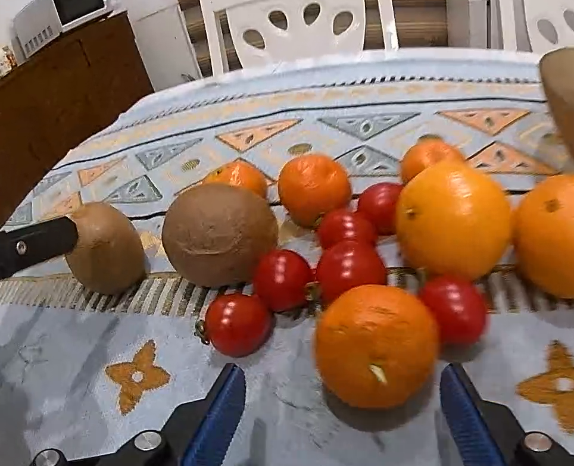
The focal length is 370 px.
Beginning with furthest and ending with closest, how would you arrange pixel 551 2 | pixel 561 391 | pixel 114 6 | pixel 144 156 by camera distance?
1. pixel 114 6
2. pixel 551 2
3. pixel 144 156
4. pixel 561 391

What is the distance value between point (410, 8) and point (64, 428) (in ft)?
5.972

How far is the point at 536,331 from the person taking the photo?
0.422 feet

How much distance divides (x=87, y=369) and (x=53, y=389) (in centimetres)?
3.1

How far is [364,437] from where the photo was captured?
119 mm

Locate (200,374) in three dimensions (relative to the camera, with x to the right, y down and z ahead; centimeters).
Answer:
(-4.2, 6.4, 16.0)

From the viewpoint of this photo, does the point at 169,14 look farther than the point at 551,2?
Yes

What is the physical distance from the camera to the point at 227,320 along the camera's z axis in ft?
0.492

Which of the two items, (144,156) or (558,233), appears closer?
(558,233)

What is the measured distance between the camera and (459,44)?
1.103 metres

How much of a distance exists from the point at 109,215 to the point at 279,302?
0.395 feet

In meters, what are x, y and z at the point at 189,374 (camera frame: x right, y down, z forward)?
(-0.048, 0.065, 0.161)

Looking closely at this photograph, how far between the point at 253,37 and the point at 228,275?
667 mm

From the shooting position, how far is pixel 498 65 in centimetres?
37.8

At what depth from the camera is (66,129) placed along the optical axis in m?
1.231

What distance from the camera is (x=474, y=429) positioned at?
0.071m

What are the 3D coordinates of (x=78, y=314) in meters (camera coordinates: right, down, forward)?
(-0.141, 0.049, 0.213)

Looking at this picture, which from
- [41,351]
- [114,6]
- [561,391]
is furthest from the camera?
[114,6]

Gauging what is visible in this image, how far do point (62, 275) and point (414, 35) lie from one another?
68.37 inches

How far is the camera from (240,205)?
0.582 feet

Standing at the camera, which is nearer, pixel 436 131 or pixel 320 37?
pixel 436 131

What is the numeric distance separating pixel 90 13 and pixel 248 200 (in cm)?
174.4

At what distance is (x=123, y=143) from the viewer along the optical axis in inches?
16.28
